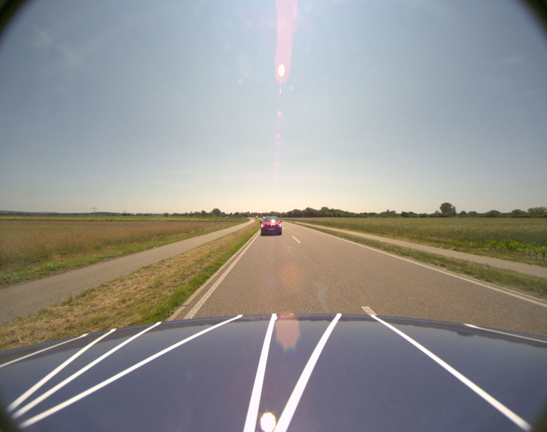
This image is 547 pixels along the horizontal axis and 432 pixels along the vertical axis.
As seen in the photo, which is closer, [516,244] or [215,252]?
[215,252]

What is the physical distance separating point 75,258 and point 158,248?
3.97m

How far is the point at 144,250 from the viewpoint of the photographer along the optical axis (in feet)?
37.7

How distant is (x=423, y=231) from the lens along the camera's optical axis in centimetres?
1703

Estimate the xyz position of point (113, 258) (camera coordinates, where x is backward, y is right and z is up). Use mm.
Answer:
(-9405, -7869, -1969)

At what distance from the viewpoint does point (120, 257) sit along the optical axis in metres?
9.72

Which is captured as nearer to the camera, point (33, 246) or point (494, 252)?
point (33, 246)

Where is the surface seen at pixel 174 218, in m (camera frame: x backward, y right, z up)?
(-71.39, -37.13, -0.26)

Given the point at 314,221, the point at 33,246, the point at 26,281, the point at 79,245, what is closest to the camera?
the point at 26,281

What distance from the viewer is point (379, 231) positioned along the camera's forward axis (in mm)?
22442

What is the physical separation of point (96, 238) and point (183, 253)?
540 cm

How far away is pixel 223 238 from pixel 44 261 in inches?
407

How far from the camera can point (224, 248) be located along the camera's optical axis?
988 cm

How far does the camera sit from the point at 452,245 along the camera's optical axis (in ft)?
42.2

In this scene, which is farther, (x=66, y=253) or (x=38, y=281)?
(x=66, y=253)

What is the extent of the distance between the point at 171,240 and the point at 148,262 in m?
7.46

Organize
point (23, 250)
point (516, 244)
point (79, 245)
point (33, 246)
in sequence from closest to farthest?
point (23, 250), point (33, 246), point (79, 245), point (516, 244)

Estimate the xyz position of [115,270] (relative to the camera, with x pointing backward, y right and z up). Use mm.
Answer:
(-7558, -6263, -2074)

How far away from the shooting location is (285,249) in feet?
31.1

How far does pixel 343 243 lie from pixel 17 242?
15715 mm

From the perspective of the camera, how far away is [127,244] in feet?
41.6

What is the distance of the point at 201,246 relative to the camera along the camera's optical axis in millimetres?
12612

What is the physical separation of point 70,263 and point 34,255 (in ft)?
3.56
